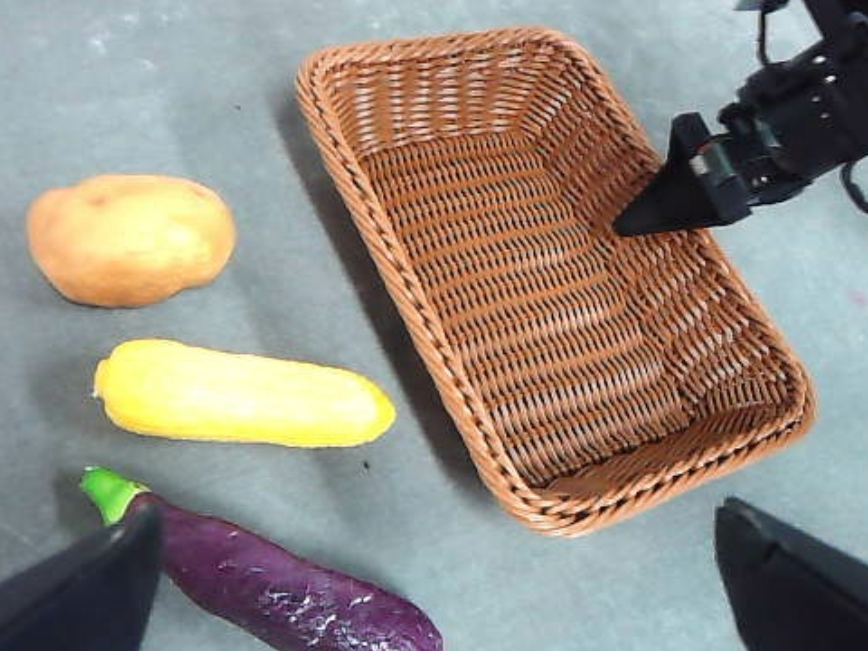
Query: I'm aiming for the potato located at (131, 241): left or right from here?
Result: left
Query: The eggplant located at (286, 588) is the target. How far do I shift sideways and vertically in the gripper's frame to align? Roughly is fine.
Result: 6 cm to the left and 13 cm down
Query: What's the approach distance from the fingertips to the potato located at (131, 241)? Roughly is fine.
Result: around 26 cm
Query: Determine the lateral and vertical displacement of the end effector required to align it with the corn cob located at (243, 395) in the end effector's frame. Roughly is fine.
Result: 9 cm to the left and 7 cm down
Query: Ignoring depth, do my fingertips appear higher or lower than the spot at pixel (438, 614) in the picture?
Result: higher
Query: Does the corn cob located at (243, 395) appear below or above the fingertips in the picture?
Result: above
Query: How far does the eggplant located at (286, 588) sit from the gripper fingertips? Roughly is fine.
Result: around 22 cm
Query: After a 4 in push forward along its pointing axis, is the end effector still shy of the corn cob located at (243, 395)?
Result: yes
